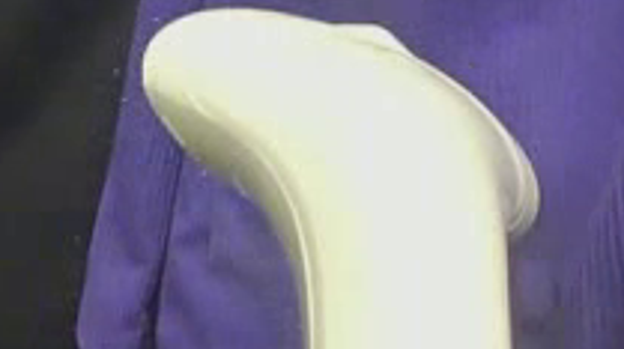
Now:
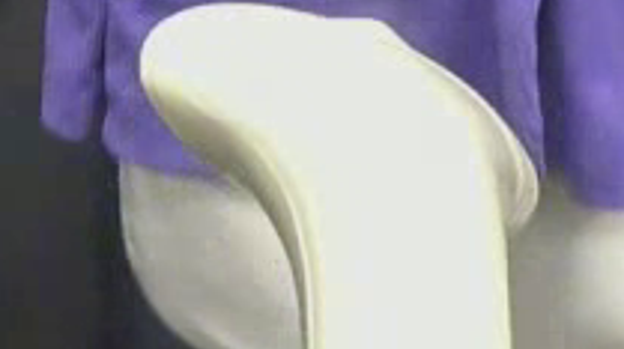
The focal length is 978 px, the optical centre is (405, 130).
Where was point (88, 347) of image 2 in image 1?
out of view
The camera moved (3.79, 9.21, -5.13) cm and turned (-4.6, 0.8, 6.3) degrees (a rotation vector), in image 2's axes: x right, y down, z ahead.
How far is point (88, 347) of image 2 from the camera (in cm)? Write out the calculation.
Match in image 1: out of view, so can't triangulate
Depth by eye ≈ 106.3 cm
